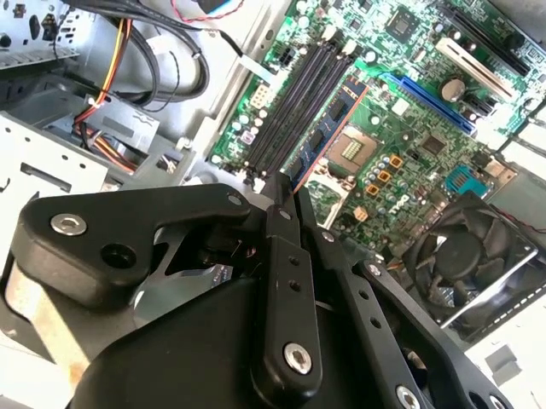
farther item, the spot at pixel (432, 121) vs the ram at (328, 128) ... spot at pixel (432, 121)
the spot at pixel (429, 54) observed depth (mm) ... 294
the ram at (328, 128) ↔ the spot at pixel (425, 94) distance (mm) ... 195
